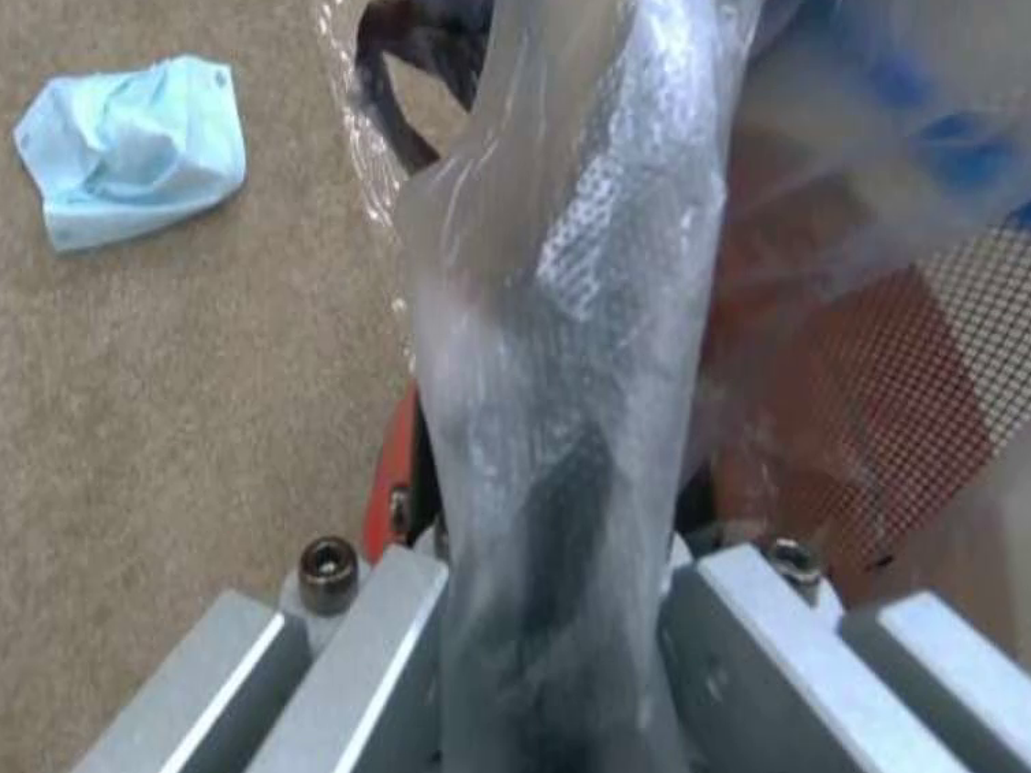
Question: How long does the blue tissue @ column 126, row 152 measure from end to end? Roughly is fine.
Answer: 120 millimetres

